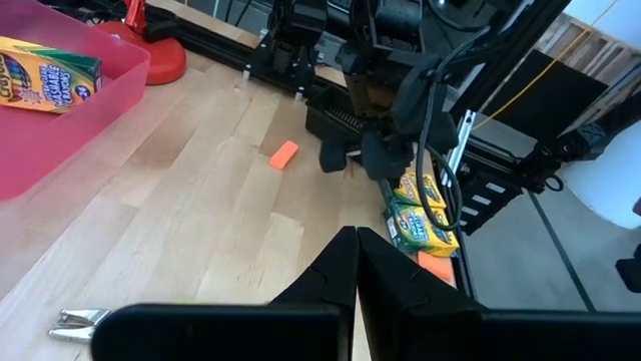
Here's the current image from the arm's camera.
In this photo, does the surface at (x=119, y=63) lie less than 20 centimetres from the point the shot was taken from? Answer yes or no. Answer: no
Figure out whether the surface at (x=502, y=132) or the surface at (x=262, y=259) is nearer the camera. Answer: surface at (x=262, y=259)
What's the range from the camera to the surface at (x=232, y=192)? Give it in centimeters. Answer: 42.5
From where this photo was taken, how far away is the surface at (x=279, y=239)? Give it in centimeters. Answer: 40.2
